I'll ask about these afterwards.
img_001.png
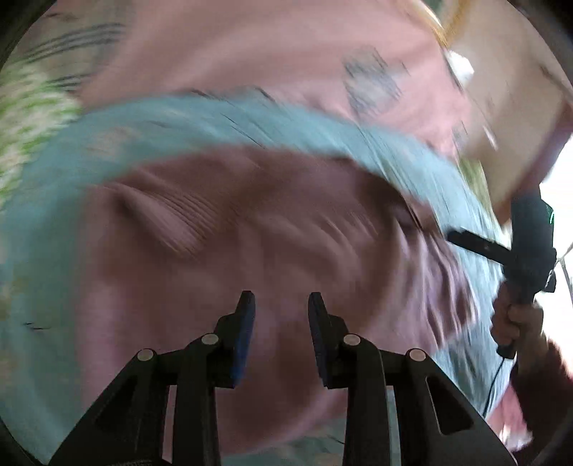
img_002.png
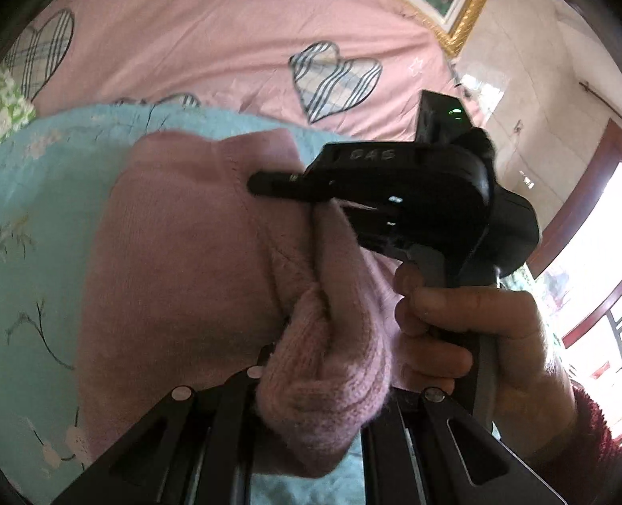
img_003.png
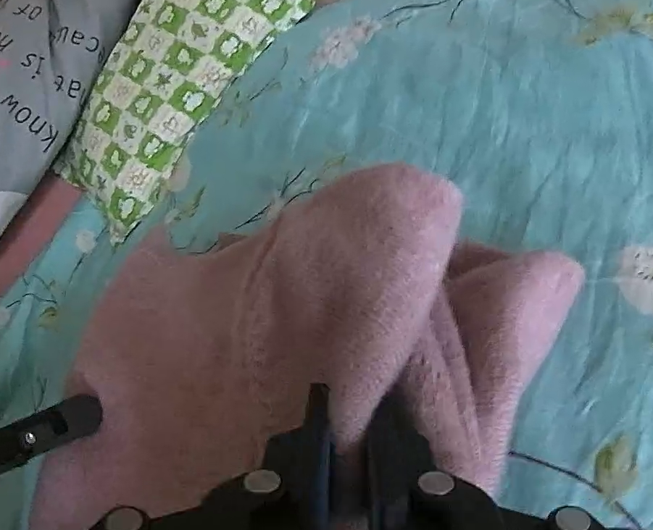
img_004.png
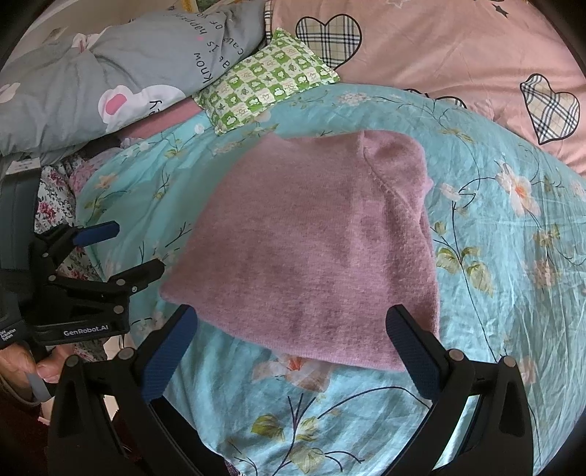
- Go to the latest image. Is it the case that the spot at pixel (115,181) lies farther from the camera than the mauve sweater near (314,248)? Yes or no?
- yes
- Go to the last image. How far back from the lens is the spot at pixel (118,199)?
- approx. 35.2 centimetres
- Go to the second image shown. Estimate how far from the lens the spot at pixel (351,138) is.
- approx. 47.1 centimetres
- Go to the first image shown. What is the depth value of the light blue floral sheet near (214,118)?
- approx. 25.9 centimetres
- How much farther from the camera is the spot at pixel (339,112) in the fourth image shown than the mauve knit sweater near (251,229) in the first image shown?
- 19.9 centimetres
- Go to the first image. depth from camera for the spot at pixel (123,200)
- approx. 15.9 centimetres
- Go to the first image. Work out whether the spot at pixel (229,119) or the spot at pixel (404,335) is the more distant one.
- the spot at pixel (229,119)
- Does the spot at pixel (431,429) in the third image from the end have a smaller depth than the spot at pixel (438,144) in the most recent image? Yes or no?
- yes
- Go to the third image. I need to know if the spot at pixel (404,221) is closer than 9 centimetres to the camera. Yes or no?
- no
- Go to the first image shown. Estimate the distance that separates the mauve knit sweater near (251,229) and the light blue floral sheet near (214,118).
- approx. 18.0 centimetres
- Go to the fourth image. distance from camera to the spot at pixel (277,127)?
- approx. 42.1 centimetres
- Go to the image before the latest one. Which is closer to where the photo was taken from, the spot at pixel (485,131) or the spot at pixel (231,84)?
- the spot at pixel (485,131)
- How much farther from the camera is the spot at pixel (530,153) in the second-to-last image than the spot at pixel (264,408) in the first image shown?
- 7.7 centimetres
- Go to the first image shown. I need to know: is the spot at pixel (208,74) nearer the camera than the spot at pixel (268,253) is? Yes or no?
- no
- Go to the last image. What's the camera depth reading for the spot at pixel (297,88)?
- approx. 47.4 centimetres
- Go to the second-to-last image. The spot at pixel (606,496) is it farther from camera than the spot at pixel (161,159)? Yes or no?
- no
